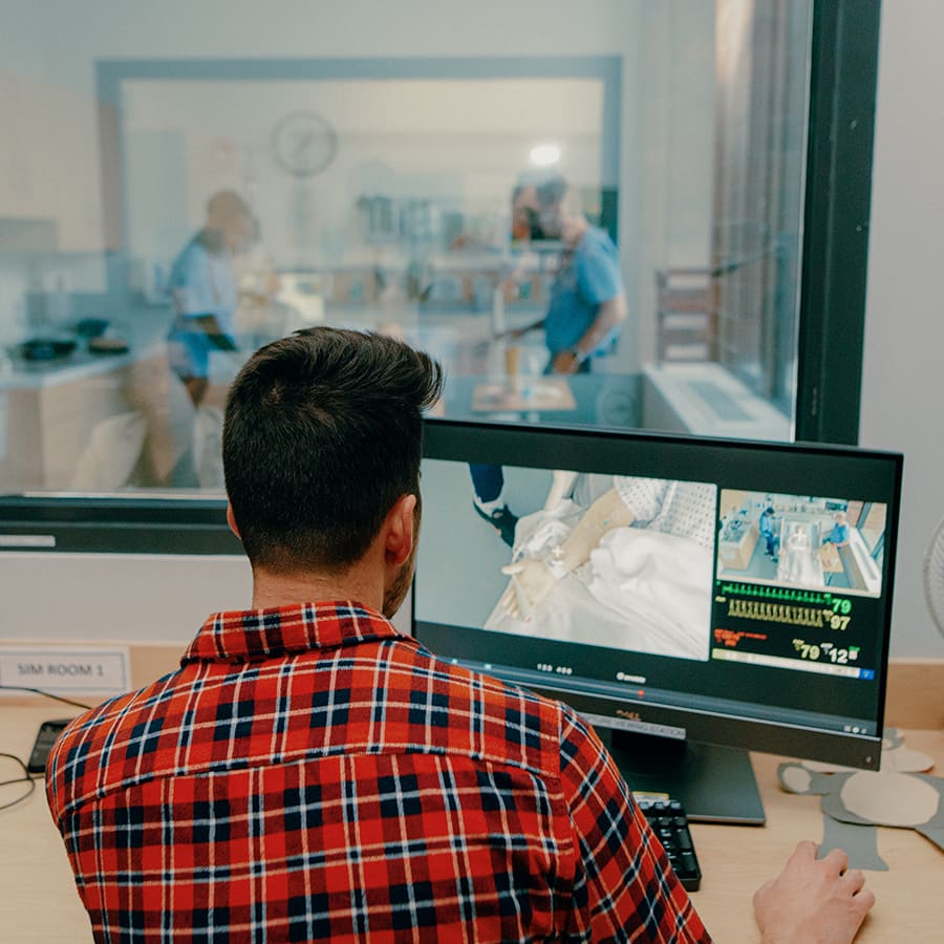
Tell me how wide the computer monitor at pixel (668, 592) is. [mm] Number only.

508

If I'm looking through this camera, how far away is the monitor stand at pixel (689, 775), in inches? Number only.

73.4

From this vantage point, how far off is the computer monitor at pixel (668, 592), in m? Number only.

1.797

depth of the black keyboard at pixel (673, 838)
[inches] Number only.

67.0

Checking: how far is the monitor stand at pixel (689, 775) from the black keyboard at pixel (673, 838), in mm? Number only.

170

